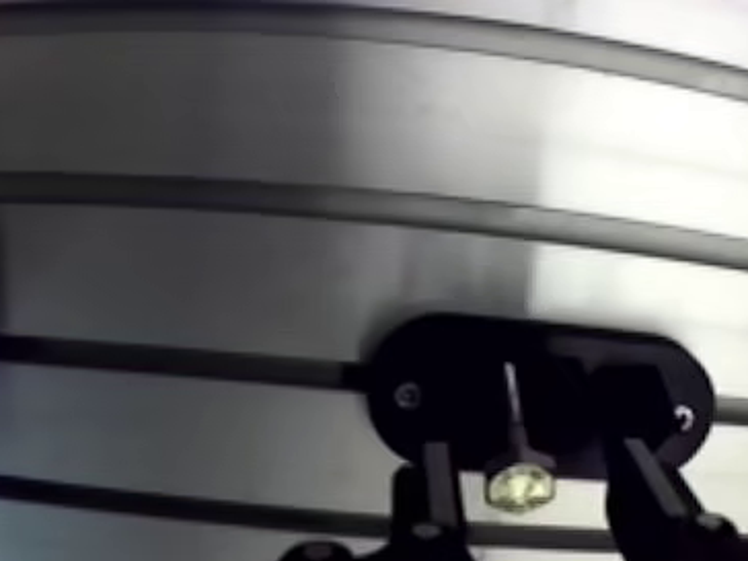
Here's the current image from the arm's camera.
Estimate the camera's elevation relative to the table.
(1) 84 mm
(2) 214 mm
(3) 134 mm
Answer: 2
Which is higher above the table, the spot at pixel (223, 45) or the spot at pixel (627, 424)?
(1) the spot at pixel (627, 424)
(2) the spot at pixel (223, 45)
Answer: 1
